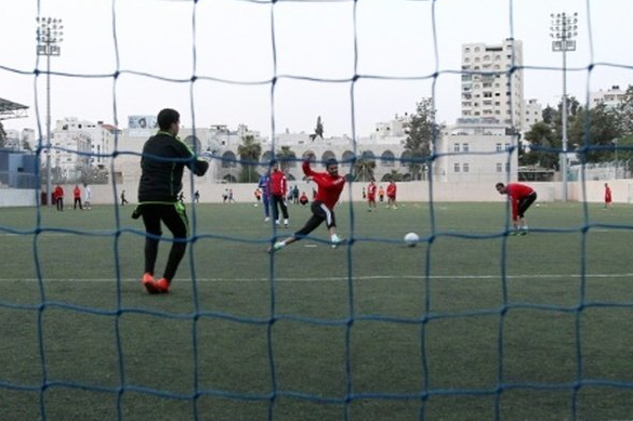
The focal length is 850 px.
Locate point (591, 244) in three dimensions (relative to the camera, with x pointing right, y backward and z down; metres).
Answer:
(5.00, -15.52, 0.61)

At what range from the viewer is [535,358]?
5442 millimetres

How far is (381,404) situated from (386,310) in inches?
134

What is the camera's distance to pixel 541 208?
4003 centimetres

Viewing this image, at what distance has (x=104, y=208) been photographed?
164 feet

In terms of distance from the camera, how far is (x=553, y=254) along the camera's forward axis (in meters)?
13.3

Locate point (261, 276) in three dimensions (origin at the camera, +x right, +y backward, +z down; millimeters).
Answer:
(-668, -10280, 800)

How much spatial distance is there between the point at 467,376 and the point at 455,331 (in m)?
1.41

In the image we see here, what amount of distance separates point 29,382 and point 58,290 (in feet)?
14.9

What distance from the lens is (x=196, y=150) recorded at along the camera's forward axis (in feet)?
11.2

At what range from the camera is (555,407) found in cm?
421

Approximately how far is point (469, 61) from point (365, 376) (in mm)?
1920

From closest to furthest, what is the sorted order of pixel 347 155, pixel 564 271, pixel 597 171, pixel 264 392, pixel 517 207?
pixel 347 155 < pixel 264 392 < pixel 564 271 < pixel 517 207 < pixel 597 171

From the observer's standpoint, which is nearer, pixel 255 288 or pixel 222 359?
pixel 222 359

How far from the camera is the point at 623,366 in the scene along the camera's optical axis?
5151 millimetres

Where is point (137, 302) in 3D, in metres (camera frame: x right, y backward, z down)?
(-1.71, -8.14, 0.88)

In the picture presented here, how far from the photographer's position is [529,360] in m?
5.38

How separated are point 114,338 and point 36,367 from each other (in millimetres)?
920

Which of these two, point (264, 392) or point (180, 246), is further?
point (180, 246)

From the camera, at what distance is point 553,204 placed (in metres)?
48.9

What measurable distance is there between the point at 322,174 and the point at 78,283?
460cm

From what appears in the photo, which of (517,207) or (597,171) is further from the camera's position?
(597,171)

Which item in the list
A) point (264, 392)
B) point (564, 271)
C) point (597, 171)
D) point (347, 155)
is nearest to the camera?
point (347, 155)
